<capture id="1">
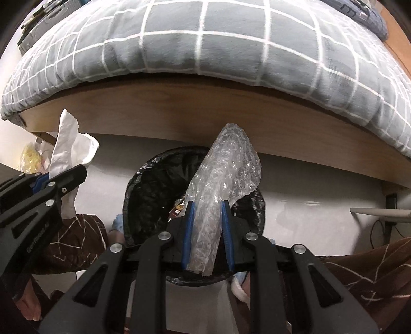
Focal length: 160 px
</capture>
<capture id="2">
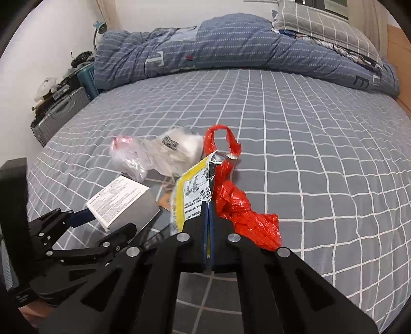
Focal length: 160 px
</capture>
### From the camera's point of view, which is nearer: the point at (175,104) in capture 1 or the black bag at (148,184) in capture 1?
The point at (175,104) in capture 1

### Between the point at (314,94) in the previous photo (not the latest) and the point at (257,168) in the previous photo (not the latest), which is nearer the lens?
The point at (314,94) in the previous photo (not the latest)

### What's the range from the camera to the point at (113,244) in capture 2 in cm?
~11.3cm

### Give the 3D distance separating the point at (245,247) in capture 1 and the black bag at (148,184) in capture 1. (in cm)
~30.1cm

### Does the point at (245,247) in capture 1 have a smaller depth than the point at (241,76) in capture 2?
Yes

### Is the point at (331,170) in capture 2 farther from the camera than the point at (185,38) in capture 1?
Yes

